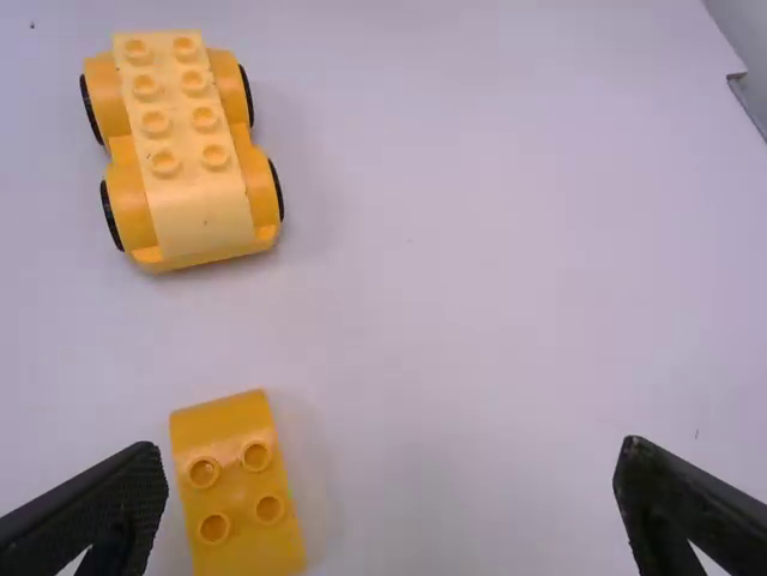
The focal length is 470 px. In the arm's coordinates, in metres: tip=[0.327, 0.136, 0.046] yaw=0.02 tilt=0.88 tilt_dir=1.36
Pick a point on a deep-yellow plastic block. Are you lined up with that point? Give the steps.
Deep-yellow plastic block: at (243, 531)
Where the gripper would land if lowered straight down: (326, 478)
Gap right in the image ≈ -0.027 m
Gap up in the image ≈ -0.015 m
Image right, in the arm's axes = (cos(yaw), sin(yaw)) = (cos(0.02), sin(0.02)) = (1.000, 0.020)
Image up, in the arm's axes = (-sin(yaw), cos(yaw)) = (-0.020, 1.000)
Move = gap right · image right + gap up · image up = -0.027 · (1.000, 0.020) + (-0.015) · (-0.020, 1.000) = (-0.027, -0.016) m
New position = tip + move = (0.327, 0.136) + (-0.027, -0.016) = (0.300, 0.120) m
Distance to move = √((-0.027)² + (-0.016)²) = 0.031 m
Lined up (within 0.02 m)? 0.031 ≥ 0.02, so no
